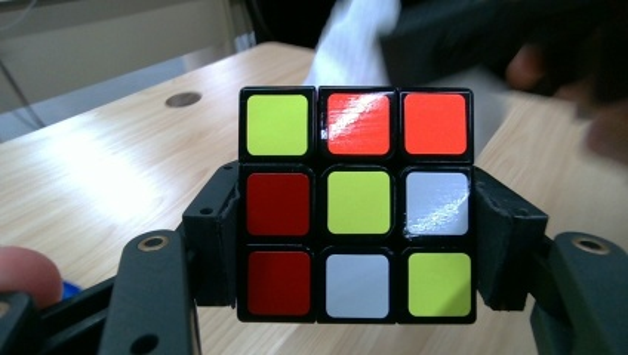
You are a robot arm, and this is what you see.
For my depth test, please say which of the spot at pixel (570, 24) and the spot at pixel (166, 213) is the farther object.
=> The spot at pixel (166, 213).
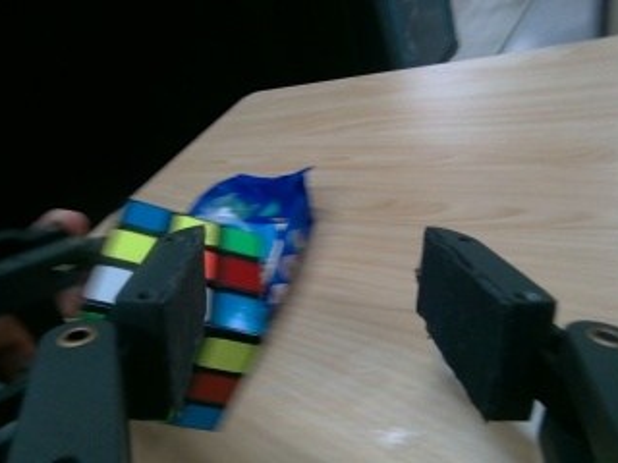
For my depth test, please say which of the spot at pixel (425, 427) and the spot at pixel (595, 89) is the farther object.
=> The spot at pixel (595, 89).
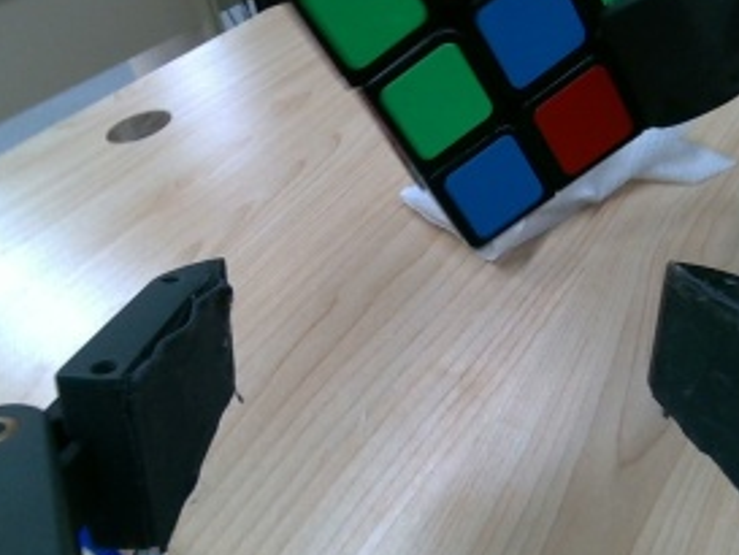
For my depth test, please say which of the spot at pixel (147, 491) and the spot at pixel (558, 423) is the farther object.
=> The spot at pixel (558, 423).
